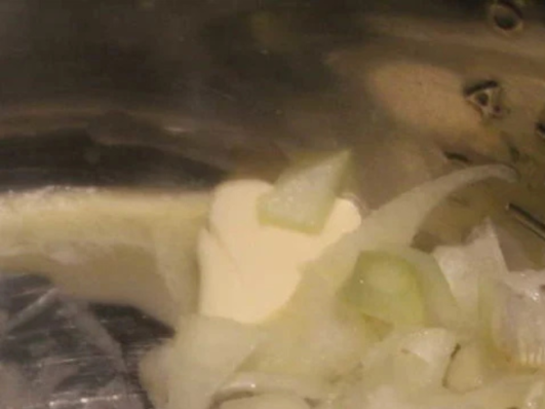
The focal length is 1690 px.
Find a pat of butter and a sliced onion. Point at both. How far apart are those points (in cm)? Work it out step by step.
Pat of butter: pixel (258, 253), depth: about 31.2 cm
Sliced onion: pixel (400, 219), depth: about 31.1 cm
Difference across the image: about 2.7 cm
Depth difference = 31.2 - 31.1 = 0.1 cm
Distance = sqrt(difference across the image^2 + depth difference^2) = sqrt(2.7^2 + 0.1^2) = 2.7 cm
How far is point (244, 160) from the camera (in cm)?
33.9
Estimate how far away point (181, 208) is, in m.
0.337
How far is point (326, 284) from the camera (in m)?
0.303
